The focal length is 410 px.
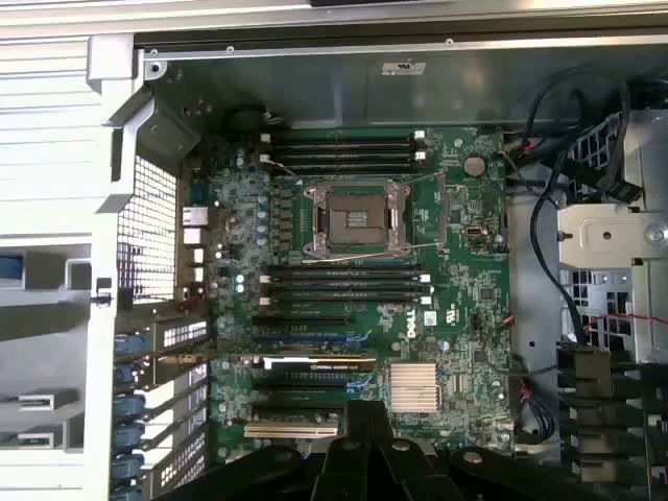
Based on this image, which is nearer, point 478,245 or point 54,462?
point 478,245

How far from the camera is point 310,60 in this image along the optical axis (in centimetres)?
26.5

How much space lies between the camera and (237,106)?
14.08 inches

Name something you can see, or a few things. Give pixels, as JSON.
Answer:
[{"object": "gpu", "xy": [313, 365]}]

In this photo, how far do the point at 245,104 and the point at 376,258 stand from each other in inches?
7.13

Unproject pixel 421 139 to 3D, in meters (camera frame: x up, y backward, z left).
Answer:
(0.108, -0.383, -0.082)

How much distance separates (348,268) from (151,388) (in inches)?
7.62

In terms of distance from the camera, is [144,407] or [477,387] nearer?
[144,407]

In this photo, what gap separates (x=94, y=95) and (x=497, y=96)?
415 millimetres

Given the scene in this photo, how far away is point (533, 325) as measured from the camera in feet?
1.269

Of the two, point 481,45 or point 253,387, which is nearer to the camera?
point 481,45

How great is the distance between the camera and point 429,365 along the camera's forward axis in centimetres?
37.8

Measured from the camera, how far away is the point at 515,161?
38.5 cm

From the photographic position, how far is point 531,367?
0.384m

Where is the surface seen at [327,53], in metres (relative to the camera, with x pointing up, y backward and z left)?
(0.126, -0.255, 0.004)

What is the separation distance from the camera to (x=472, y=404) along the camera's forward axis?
372 mm

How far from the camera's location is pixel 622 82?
28.9 centimetres

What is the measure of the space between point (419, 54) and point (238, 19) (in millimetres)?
263
